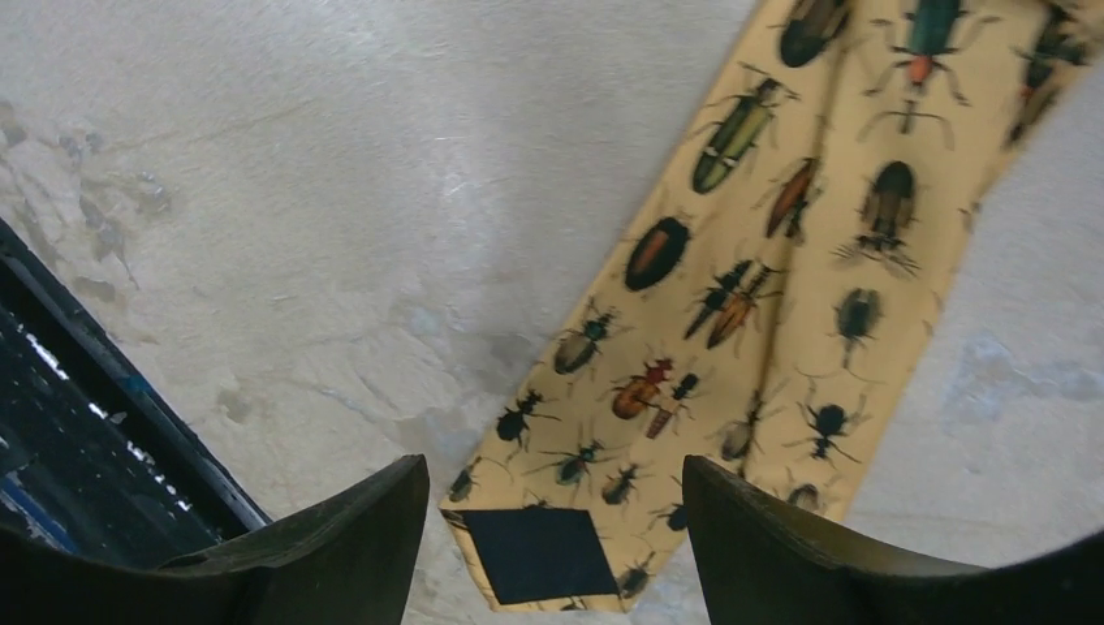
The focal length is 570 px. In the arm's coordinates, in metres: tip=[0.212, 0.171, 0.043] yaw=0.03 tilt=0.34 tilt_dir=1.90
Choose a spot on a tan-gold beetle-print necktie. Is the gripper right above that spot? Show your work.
Tan-gold beetle-print necktie: at (733, 352)
Where the gripper would land: (564, 388)
Gap right in the image: about 0.050 m
Gap up in the image: about 0.015 m
Image right, in the arm's axes = (cos(yaw), sin(yaw)) = (cos(0.03), sin(0.03)) = (1.000, 0.030)
Image up, in the arm's axes = (-sin(yaw), cos(yaw)) = (-0.030, 1.000)
Move = gap right * image right + gap up * image up = 0.050 * (1.000, 0.030) + 0.015 * (-0.030, 1.000) = (0.050, 0.017) m
Target = tip + move = (0.212, 0.171) + (0.050, 0.017) = (0.262, 0.188) m
Length of the move = sqrt(0.050^2 + 0.017^2) = 0.053 m
Lined up (within 0.02 m)? 0.053 >= 0.02, so no
